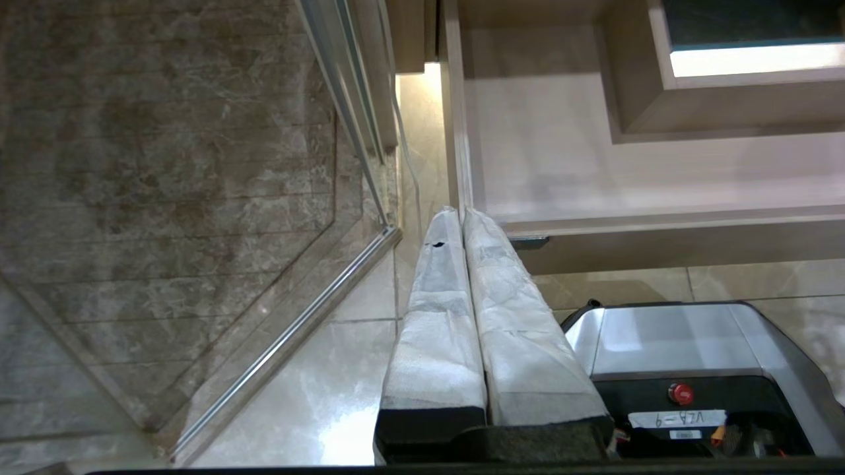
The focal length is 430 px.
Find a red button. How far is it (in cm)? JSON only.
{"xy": [678, 390], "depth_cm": 54.6}
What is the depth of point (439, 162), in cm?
88.2
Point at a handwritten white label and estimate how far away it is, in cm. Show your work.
Location: (667, 419)
Edge pixels: (630, 421), (726, 417)
Apparent size = sqrt((726 - 630)^2 + (421 - 417)^2) = 96 px
Physical size: about 12.2 cm
Distance from the camera = focal length * physical size / apparent size = 430 * 12.2 / 96 = 54.6 cm
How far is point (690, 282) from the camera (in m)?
0.816
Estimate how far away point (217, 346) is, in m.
0.774
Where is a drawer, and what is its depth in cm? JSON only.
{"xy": [638, 196], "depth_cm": 59.6}
